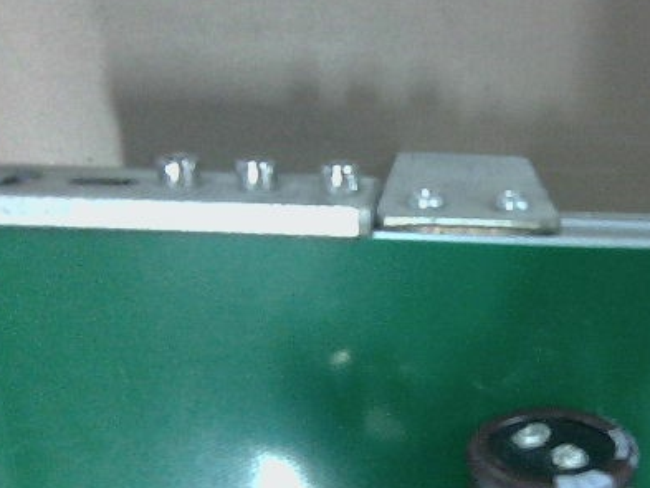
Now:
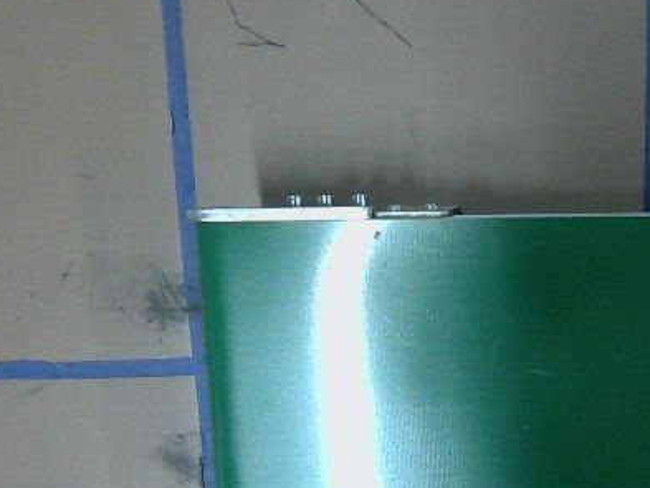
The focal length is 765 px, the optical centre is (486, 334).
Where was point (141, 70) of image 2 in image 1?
out of view
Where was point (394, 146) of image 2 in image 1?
[400, 28]
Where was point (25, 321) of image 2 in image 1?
out of view
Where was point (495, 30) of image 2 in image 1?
out of view
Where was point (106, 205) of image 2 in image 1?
out of view
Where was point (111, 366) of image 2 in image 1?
out of view
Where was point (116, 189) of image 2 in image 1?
out of view
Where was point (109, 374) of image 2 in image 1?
out of view
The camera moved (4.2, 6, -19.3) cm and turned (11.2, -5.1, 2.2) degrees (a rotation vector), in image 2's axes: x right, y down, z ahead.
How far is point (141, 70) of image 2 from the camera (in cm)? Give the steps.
Match in image 1: out of view, so can't triangulate
Estimated depth: about 39.3 cm
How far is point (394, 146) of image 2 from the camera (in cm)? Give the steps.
Match in image 1: (400, 28)
Lens distortion: small
Without the rotation = (400, 28) rotated by (-11.2, 5.1, -2.2) degrees = (463, 194)
Shift in x = 463 - 394 = 69 px
Pixels from centre = 463 - 486 = -23 px
Depth = (focal length * move right - pixels from centre * move ahead) / shift = (765 * 4.2 - (-23) * (-19.3)) / 69 = (3213 - 443.9) / 69 = 2769.1 / 69 = 40.1 cm
